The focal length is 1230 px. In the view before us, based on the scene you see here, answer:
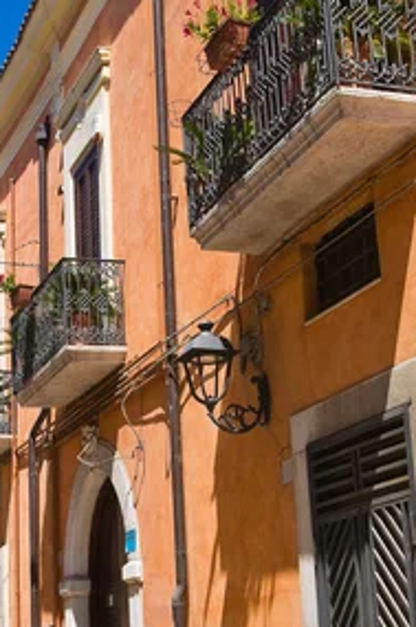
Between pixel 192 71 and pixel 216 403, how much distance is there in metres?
2.82

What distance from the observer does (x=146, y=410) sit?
35.0 ft

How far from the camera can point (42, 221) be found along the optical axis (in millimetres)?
14219

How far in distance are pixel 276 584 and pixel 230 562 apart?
0.76 meters

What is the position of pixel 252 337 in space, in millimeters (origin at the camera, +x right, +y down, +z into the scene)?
(308, 171, 8622)

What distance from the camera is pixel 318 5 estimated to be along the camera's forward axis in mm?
6818

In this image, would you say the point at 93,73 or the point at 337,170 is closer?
the point at 337,170

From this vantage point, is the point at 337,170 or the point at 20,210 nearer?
the point at 337,170

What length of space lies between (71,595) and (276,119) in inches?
271

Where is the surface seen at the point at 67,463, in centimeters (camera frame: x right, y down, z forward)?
(-149, 159, 1297)

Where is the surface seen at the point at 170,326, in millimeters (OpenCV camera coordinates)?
(-306, 110, 10059)

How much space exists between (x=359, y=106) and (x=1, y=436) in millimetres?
9539

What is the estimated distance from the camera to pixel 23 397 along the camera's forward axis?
1244cm

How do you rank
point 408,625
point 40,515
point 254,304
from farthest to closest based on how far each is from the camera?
point 40,515, point 254,304, point 408,625

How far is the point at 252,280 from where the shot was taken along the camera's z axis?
872cm

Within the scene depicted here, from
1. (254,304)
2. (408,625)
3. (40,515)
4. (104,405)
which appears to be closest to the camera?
(408,625)

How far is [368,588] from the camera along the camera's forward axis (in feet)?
22.9

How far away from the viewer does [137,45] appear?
37.8ft

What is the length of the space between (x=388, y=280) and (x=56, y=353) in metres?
5.06

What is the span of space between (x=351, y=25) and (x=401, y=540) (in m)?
2.80

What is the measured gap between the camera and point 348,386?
7.33 m

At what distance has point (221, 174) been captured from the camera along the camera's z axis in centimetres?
789

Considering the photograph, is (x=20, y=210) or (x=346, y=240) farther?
(x=20, y=210)
